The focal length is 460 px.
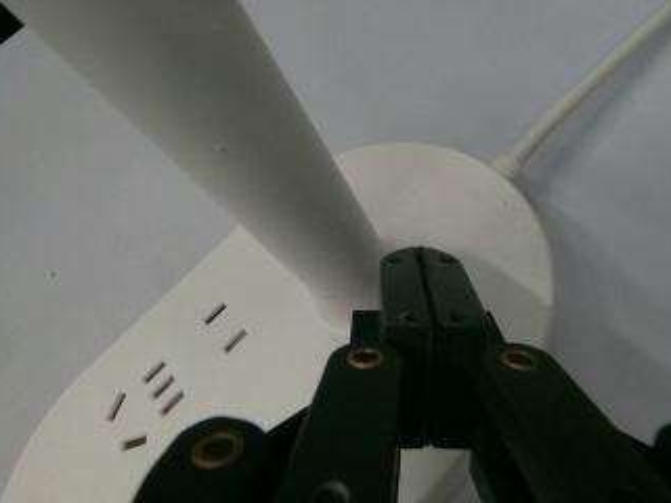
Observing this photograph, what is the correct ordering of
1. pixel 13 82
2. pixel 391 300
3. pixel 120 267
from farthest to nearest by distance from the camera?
1. pixel 13 82
2. pixel 120 267
3. pixel 391 300

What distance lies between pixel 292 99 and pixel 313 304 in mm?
67

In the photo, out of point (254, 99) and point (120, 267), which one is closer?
point (254, 99)

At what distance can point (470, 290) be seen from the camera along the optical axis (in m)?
0.081

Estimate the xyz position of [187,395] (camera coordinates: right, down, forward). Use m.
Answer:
(-0.041, 0.040, 0.131)

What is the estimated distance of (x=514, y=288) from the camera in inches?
4.33

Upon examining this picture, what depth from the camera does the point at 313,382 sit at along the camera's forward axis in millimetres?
117

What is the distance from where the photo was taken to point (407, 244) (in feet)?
0.416

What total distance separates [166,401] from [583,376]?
0.118 metres

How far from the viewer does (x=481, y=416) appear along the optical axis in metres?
0.070

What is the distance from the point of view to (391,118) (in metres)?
0.194

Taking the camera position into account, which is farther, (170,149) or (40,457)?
(40,457)

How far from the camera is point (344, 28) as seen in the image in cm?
23.5

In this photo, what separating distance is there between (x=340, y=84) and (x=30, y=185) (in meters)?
0.194

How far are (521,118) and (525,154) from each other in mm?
26

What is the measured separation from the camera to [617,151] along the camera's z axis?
0.482ft

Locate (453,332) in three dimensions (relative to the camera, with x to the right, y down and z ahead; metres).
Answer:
(0.019, 0.013, 0.071)

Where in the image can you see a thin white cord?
(598,80)
